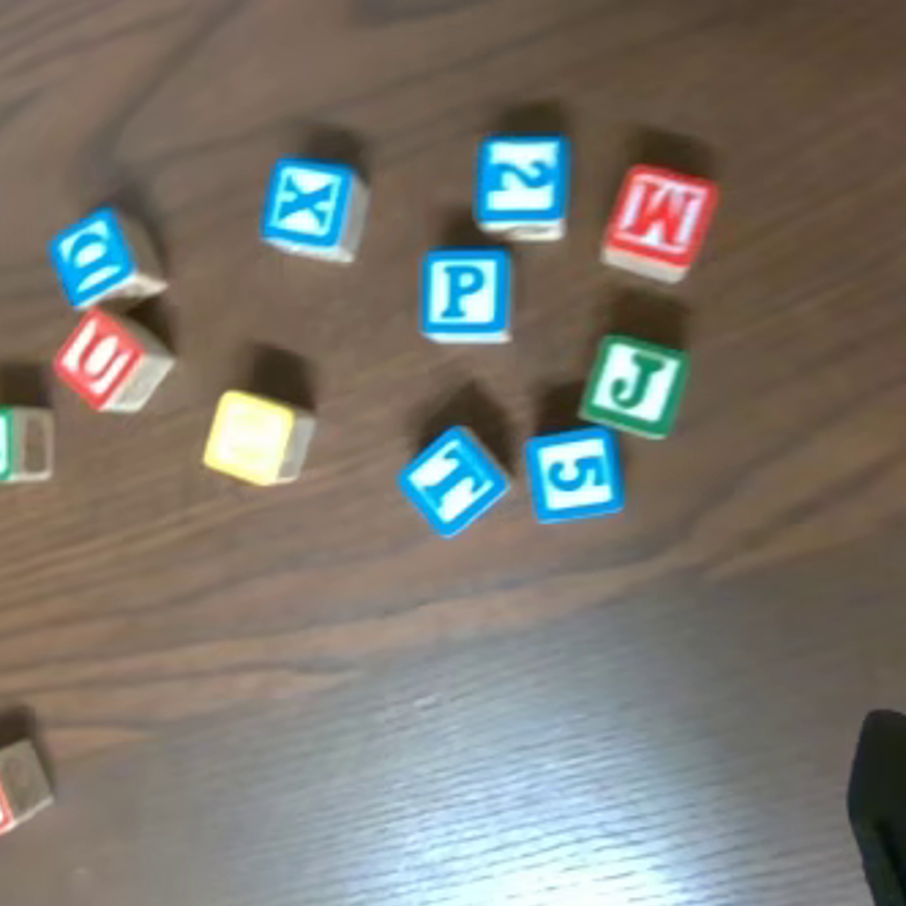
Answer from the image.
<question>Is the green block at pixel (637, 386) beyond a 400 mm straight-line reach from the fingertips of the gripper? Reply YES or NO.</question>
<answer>NO</answer>
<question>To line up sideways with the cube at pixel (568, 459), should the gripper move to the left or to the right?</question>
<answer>right</answer>
